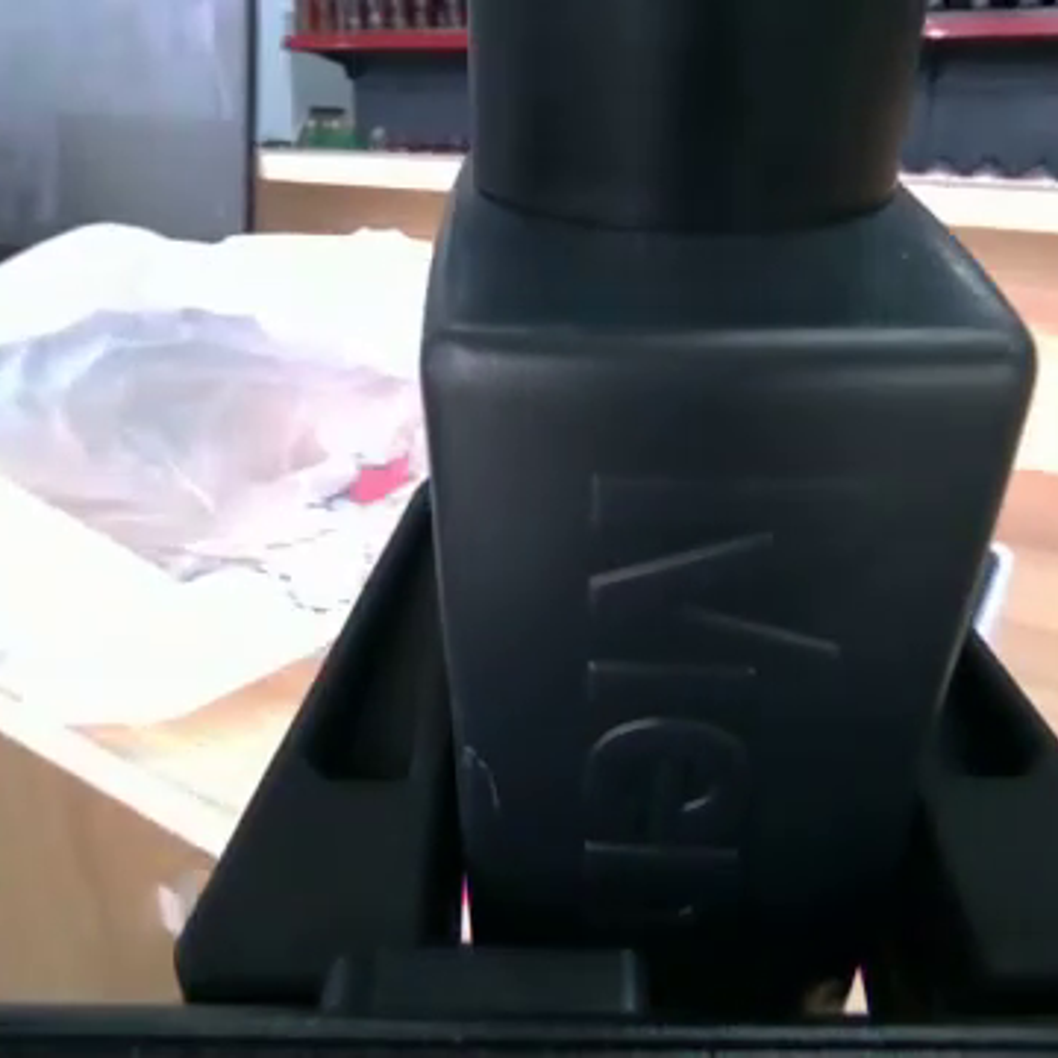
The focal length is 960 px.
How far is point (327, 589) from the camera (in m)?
0.377
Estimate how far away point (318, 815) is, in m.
0.075
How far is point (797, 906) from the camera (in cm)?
7.9
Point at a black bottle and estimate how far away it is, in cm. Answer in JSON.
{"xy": [733, 365], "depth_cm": 5.4}
